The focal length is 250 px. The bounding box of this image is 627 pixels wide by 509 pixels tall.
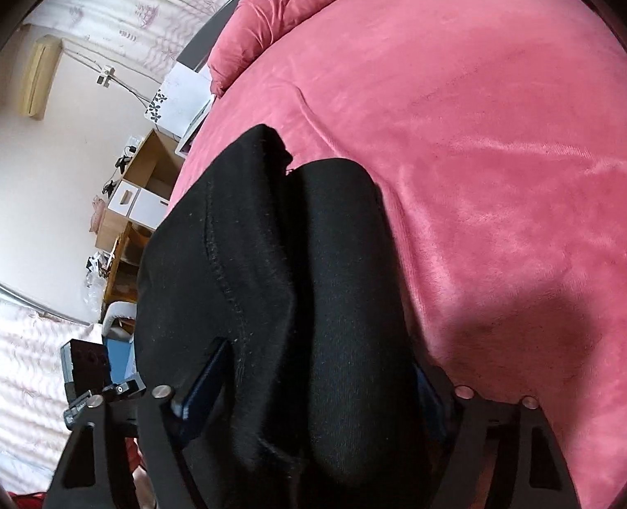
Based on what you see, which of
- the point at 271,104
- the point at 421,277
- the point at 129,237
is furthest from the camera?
the point at 129,237

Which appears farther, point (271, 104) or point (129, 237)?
point (129, 237)

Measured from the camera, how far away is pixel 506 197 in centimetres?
9.0

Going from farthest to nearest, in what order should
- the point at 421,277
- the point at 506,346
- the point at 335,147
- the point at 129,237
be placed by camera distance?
1. the point at 129,237
2. the point at 335,147
3. the point at 421,277
4. the point at 506,346

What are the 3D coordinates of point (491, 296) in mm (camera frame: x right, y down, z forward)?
(73, 16, 84)

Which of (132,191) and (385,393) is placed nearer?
(385,393)

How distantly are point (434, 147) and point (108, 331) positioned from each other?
156.4cm

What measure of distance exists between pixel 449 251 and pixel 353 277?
4.7 cm

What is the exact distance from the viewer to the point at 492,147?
99 millimetres

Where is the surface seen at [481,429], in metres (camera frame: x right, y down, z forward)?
(0.048, 0.048, 0.046)

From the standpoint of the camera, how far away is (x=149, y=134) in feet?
5.414

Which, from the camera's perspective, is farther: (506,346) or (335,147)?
(335,147)

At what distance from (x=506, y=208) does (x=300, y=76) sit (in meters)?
0.336

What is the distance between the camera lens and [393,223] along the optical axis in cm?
12.9

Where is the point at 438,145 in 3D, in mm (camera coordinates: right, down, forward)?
(71, -63, 123)

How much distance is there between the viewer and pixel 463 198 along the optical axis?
4.15 inches

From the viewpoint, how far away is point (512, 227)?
0.279 ft

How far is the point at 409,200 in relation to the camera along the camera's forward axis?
127mm

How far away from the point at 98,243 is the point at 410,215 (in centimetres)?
207.1

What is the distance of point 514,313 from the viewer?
74mm

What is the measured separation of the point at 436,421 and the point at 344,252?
0.075 m

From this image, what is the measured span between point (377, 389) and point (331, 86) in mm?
268

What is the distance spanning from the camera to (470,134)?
110 mm
